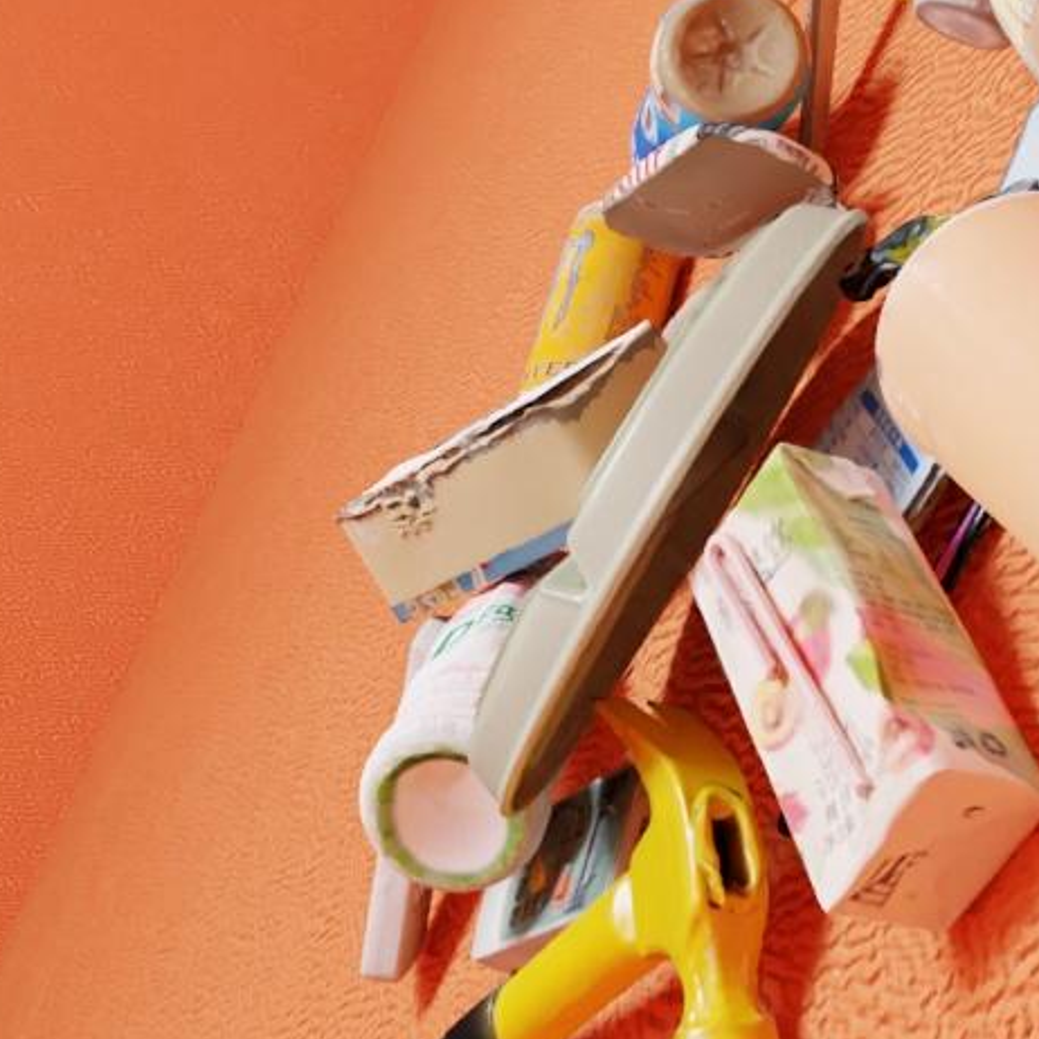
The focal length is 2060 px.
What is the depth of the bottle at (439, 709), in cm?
81.1
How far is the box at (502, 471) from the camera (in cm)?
85.8
